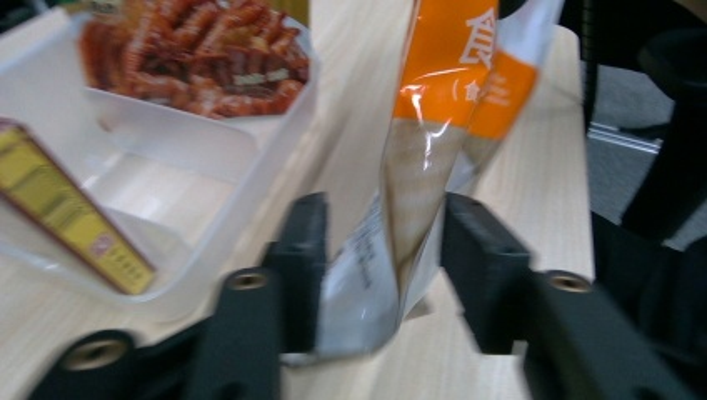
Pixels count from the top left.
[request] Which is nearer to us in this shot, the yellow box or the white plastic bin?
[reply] The yellow box
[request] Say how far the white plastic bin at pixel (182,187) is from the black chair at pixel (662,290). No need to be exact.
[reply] 394 mm
